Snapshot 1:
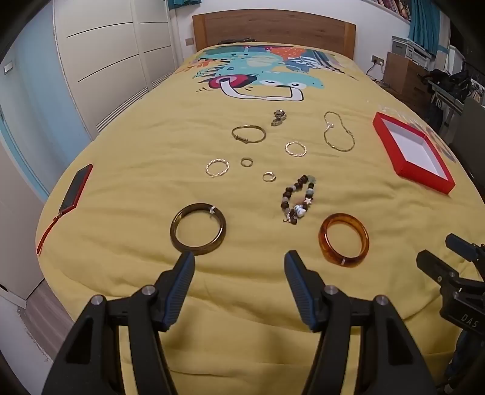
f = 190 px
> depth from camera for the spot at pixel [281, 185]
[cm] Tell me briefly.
Looks like 27.4 cm.
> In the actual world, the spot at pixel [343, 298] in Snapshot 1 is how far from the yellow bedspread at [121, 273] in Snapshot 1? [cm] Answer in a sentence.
It comes to 24.9 cm.
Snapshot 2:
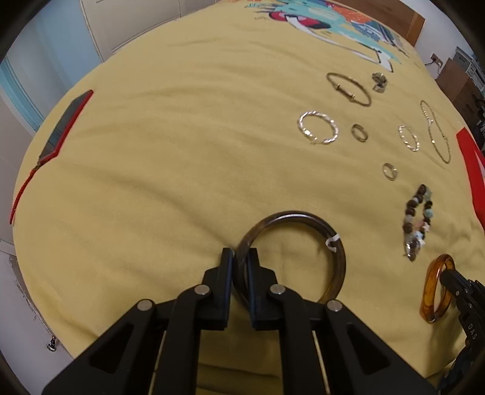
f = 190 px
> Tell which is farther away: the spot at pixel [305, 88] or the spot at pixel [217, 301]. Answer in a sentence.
The spot at pixel [305, 88] is farther.
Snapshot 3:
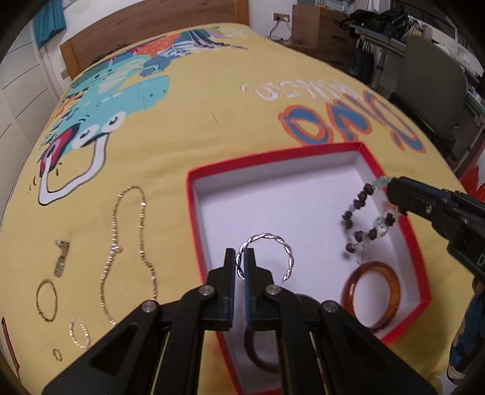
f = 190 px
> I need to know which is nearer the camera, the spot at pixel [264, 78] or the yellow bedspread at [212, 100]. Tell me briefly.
Looks like the yellow bedspread at [212, 100].
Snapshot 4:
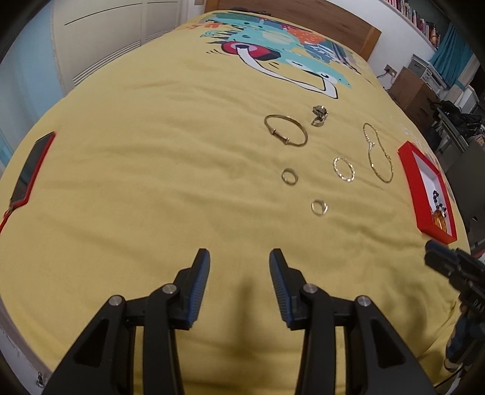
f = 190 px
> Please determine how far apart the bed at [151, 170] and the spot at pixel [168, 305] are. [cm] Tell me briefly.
Best guess: 15.4 cm.
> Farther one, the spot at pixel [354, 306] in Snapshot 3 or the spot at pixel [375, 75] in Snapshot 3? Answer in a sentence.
The more distant is the spot at pixel [375, 75] in Snapshot 3.
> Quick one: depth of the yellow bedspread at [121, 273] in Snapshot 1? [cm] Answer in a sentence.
Its depth is about 19.9 cm.
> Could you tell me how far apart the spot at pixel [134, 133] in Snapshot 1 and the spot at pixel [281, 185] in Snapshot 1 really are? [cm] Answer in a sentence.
I'd say 42.4 cm.
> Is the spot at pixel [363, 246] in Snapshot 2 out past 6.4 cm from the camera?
yes
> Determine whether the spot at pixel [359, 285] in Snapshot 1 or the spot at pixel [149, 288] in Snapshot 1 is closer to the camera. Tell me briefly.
Looks like the spot at pixel [149, 288] in Snapshot 1.
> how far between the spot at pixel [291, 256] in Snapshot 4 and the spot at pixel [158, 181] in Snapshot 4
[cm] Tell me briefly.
About 15.2 cm apart.
